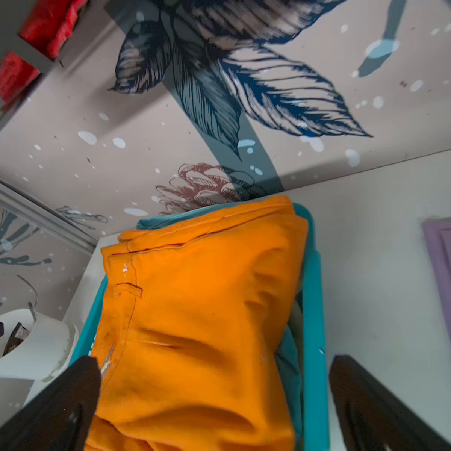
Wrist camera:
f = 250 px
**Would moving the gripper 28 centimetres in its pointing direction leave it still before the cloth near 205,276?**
No

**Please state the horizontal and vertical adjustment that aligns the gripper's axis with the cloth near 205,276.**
0.8 centimetres to the left and 7.6 centimetres down

